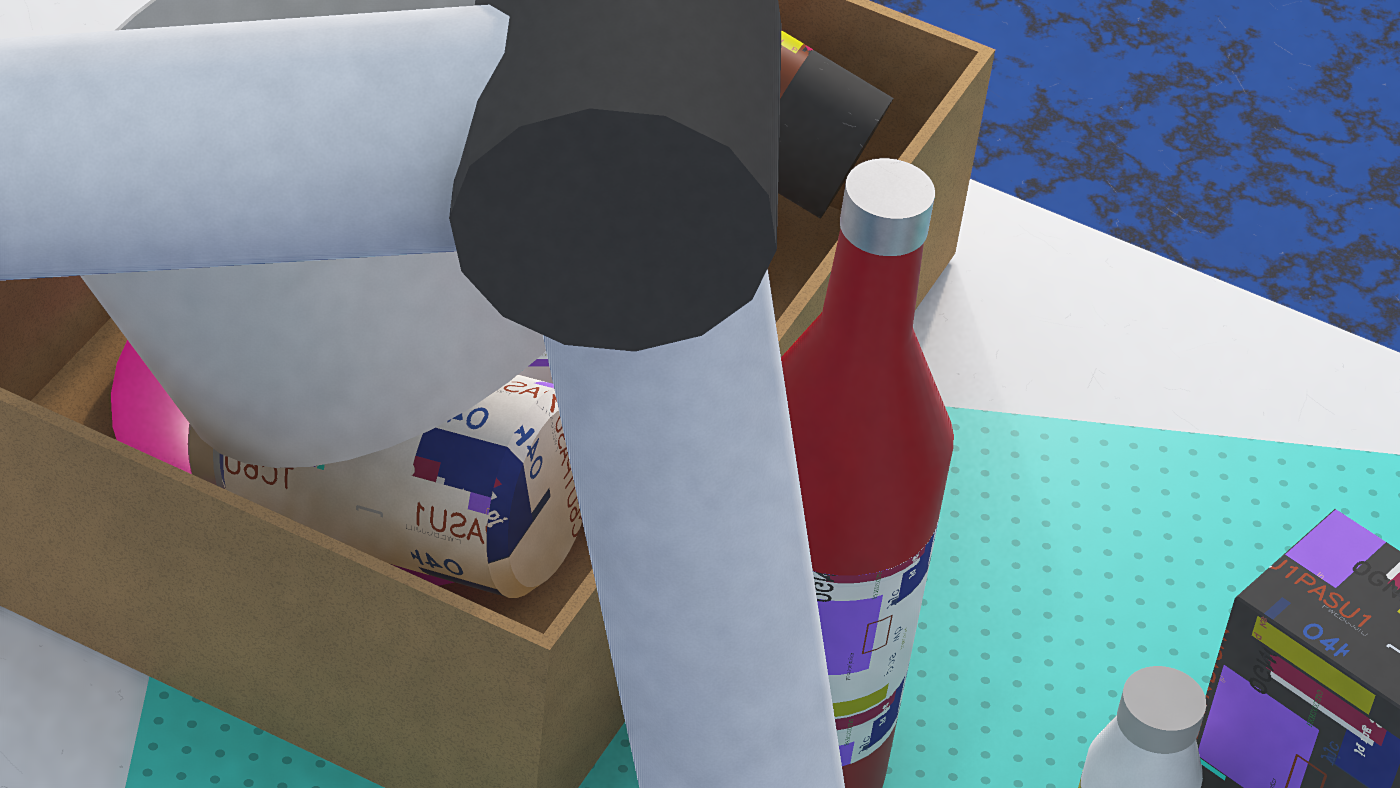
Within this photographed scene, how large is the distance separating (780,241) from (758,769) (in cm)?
59.5

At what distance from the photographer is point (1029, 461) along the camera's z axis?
5.007 ft

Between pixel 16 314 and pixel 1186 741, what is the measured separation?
51.2 cm

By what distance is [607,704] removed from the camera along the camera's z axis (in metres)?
1.37

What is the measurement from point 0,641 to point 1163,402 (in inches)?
20.27

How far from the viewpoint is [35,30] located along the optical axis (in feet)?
5.48

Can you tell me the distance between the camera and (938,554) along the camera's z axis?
4.864ft

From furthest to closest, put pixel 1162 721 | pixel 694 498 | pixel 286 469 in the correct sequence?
pixel 286 469 > pixel 1162 721 > pixel 694 498

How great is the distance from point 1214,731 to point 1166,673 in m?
0.05

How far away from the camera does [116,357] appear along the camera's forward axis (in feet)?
4.97

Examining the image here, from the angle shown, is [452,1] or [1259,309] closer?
[452,1]

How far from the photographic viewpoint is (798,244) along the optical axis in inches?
63.22

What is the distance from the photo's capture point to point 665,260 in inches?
34.55

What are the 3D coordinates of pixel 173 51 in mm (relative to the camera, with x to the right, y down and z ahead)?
(-132, -86, 891)

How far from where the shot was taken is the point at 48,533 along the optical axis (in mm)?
1368

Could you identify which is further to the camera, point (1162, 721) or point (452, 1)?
point (452, 1)

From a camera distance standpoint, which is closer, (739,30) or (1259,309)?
(739,30)

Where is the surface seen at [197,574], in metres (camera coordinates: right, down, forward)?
(-0.189, 0.068, 1.339)

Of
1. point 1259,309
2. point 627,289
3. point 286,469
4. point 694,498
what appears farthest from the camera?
point 1259,309

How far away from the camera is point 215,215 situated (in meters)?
0.89

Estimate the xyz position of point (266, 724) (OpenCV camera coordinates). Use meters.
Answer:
(-0.168, 0.128, 1.379)

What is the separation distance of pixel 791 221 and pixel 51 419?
416 millimetres

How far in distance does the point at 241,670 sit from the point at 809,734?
38.1 cm
